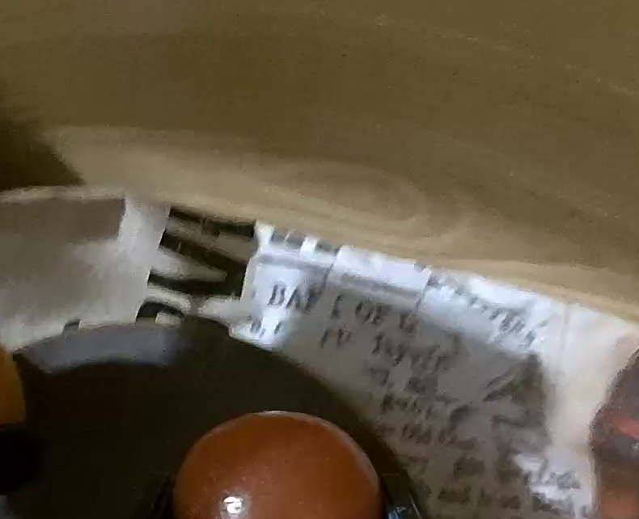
| the red tomato at (277, 514) distance to camera | 8.0 centimeters |
| distance from camera to the wooden back wall at (447, 73) | 15.2 centimeters |
| measured distance the spot at (377, 291) to the spot at (606, 91) | 11.9 centimeters |
| farther of the spot at (377, 291) and the spot at (407, 122) | The spot at (377, 291) |
| direct distance the wooden back wall at (447, 73)–the red tomato at (277, 514) | 13.7 centimeters |
| the spot at (390, 228)-the spot at (606, 91) closer to camera | The spot at (606, 91) |
